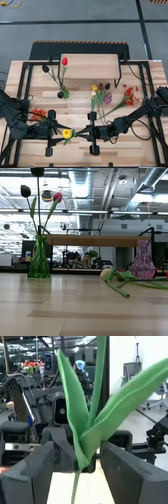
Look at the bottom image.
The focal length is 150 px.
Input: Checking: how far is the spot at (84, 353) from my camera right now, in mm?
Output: I'd say 4106 millimetres.
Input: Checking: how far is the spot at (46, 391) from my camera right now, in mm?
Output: I'd say 289 millimetres.
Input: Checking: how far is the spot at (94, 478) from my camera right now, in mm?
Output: I'd say 594 millimetres.
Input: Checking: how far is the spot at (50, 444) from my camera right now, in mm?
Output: I'd say 95 millimetres.
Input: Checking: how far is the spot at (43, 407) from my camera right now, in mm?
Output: I'd say 291 millimetres.
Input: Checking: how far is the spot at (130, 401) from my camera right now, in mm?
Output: I'd say 97 millimetres.
